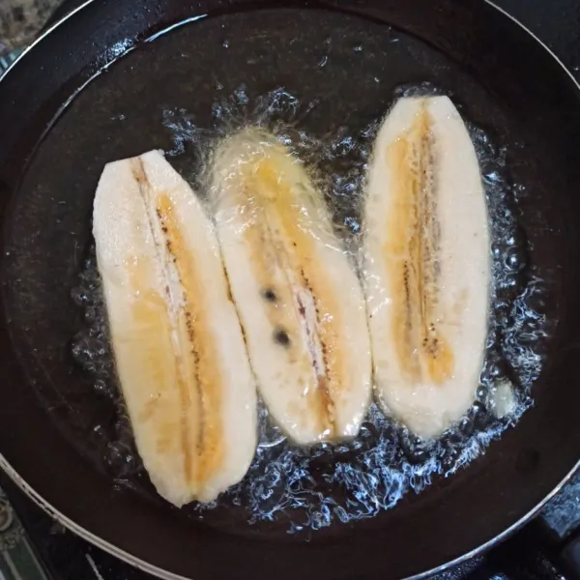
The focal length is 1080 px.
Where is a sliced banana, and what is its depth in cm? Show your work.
Position in the image: (174, 331)
Opposite edges: (136, 159), (212, 499)
Span in pixels = sqrt((212 - 136)**2 + (499 - 159)**2) = 348 px
Physical span ~ 14.5 cm
Depth = focal length * physical span / span in pixels = 1080 * 14.5 / 348 = 45.0 cm
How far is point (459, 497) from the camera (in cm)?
45.0
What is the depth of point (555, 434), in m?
0.453
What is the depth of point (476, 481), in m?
0.452
